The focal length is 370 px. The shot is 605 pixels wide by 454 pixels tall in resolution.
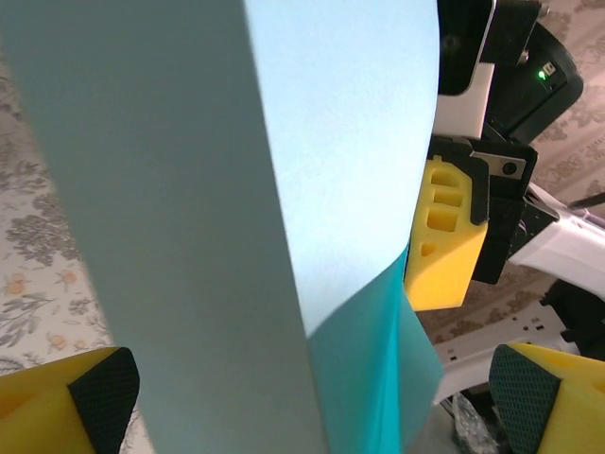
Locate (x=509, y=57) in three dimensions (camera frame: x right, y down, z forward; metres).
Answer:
(0.082, -0.068, 0.146)

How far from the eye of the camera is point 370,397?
96 mm

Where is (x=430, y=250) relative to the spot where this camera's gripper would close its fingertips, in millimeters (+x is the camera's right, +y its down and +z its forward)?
(39, -27, 27)

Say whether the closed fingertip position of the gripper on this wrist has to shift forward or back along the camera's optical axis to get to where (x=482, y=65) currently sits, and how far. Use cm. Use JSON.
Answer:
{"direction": "forward", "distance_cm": 5.9}

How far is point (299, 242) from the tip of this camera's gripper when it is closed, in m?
0.036

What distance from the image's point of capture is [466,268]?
0.412 ft

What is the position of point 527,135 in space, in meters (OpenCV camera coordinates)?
(0.146, -0.060, 0.239)

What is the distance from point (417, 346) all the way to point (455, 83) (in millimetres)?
118

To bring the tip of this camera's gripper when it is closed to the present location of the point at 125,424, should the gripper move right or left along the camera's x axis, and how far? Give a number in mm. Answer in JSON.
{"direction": "left", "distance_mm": 46}

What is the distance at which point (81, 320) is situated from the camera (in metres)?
0.360

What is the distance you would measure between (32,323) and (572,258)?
482 millimetres

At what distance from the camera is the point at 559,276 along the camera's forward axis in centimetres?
33.6

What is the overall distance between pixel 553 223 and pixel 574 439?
268mm

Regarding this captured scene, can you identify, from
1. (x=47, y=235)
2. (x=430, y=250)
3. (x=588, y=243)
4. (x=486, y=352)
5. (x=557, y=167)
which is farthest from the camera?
(x=557, y=167)

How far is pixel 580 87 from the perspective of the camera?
0.221 meters

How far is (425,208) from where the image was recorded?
0.132 m

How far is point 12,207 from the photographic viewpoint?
1.215ft

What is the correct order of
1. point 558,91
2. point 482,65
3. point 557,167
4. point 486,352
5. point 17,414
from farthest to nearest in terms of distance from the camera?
point 557,167 → point 486,352 → point 558,91 → point 482,65 → point 17,414

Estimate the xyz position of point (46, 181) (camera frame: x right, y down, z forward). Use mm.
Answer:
(-296, -53, 416)

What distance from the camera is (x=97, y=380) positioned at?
0.255 ft

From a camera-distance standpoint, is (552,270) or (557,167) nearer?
(552,270)

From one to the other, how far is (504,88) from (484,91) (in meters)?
0.067

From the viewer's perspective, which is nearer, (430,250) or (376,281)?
(376,281)

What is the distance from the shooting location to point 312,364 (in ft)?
0.274

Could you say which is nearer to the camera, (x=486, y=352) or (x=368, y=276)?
(x=368, y=276)

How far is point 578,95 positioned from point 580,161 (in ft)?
2.869
